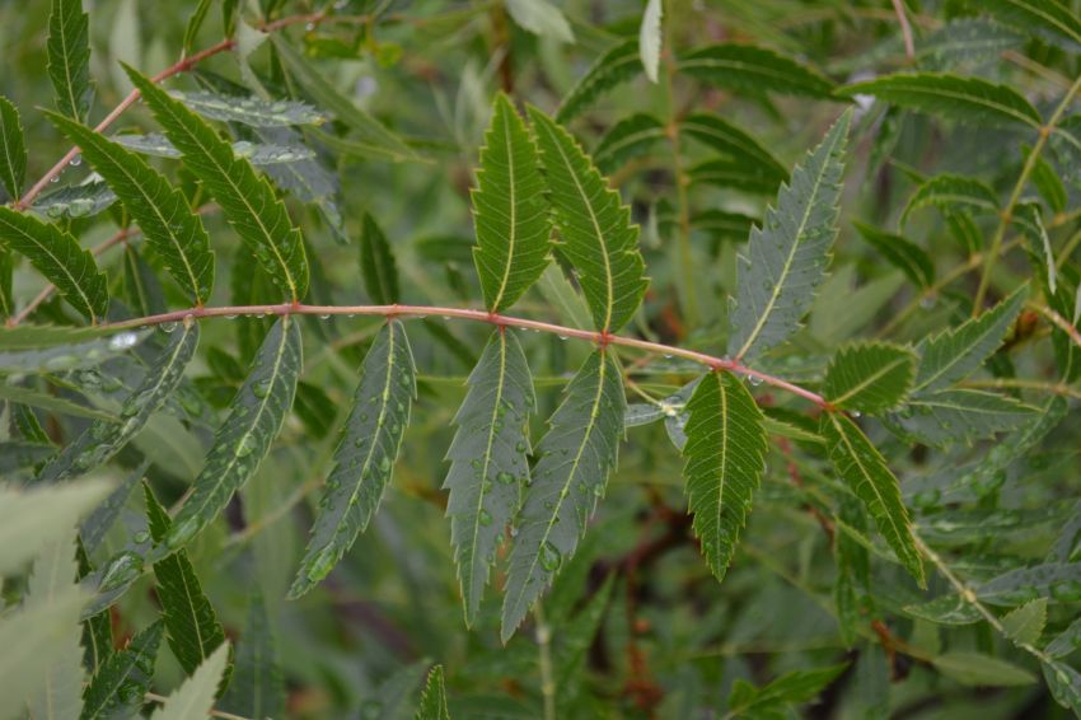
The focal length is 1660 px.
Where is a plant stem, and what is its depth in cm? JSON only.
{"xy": [477, 318], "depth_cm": 42.0}
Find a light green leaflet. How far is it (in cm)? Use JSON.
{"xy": [488, 461], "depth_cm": 40.7}
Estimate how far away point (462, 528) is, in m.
0.401
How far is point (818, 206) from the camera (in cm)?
41.6
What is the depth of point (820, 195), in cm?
41.5
